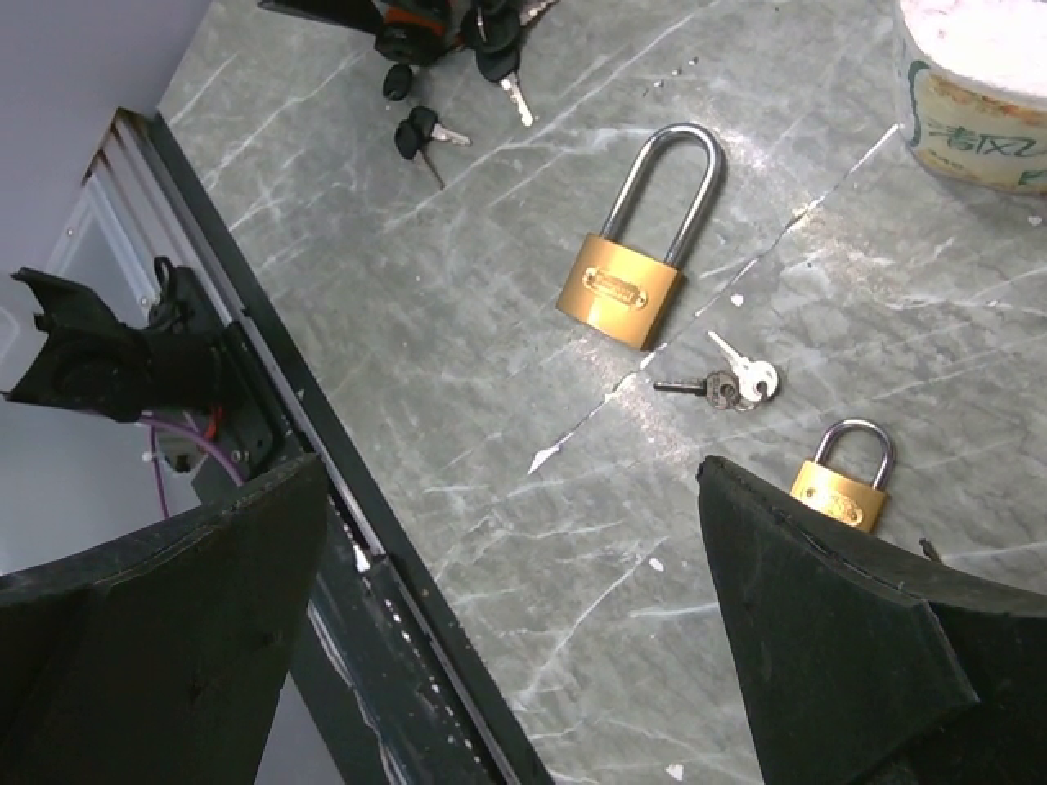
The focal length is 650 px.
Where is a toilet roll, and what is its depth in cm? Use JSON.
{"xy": [972, 56], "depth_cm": 19.2}
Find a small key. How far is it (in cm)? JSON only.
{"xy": [422, 118], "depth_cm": 41.8}
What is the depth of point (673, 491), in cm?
33.4
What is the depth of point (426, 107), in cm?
42.4
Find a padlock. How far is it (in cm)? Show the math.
Pixel: (615, 290)
Endpoints: (599, 329), (698, 126)
Size in the image = √((698 - 599)² + (329 - 126)²) = 226 px
True size ≈ 11.5 cm
Distance = focal length · true size / size in the image = 650 · 11.5 / 226 = 33.1 cm
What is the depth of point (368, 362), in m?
0.447
